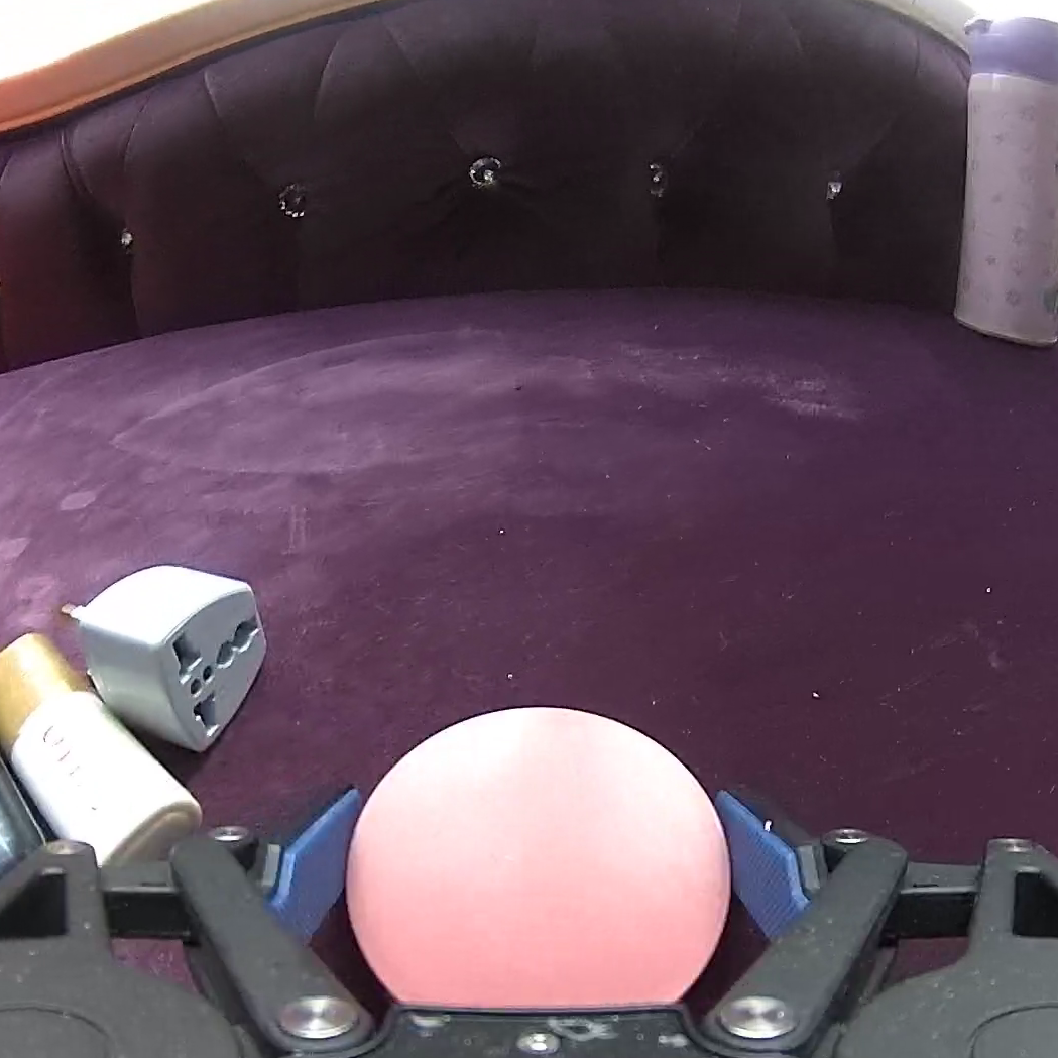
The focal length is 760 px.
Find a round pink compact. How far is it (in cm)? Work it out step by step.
Position in the image: (541, 858)
Edge pixels: (349, 858), (727, 858)
Size in pixels = 727 − 349 = 378 px
Real size ≈ 6.2 cm
Distance from the camera = focal length × real size / size in pixels = 760 × 6.2 / 378 = 12.5 cm
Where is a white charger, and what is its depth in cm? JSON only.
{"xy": [170, 639], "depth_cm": 14.8}
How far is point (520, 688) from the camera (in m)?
0.180
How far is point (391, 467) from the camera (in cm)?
24.0
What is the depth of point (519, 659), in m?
0.186
